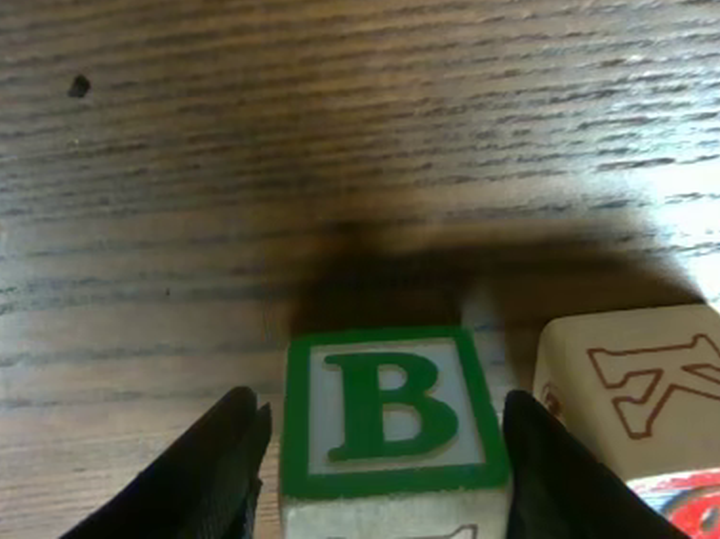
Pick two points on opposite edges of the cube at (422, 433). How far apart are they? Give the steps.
Actual span ~ 2.9 cm
Endpoints: (282, 433), (500, 433)
Span in the image = 500 - 282 = 218 px
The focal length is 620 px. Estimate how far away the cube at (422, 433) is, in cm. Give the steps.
Distance from the camera = focal length * actual span / span in the image = 620 * 2.9 / 218 = 8.2 cm
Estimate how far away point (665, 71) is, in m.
0.083
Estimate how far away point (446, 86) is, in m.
0.081
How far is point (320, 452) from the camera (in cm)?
7.8
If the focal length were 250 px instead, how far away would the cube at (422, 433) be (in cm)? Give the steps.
Distance from the camera = focal length * actual span / span in the image = 250 * 2.9 / 218 = 3.3 cm
